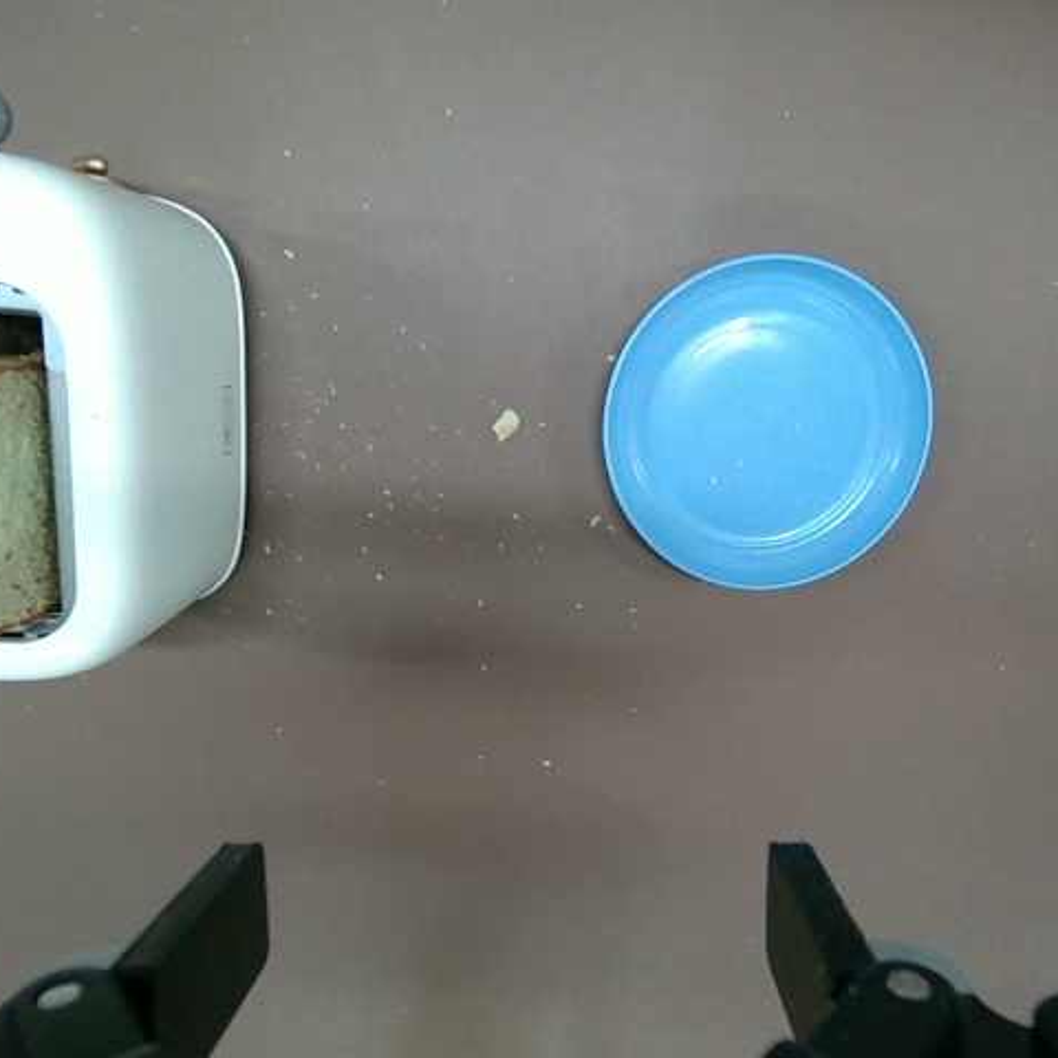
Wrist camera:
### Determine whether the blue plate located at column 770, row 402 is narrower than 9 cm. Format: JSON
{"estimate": false}

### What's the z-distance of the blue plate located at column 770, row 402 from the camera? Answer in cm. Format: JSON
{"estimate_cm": 51.7}

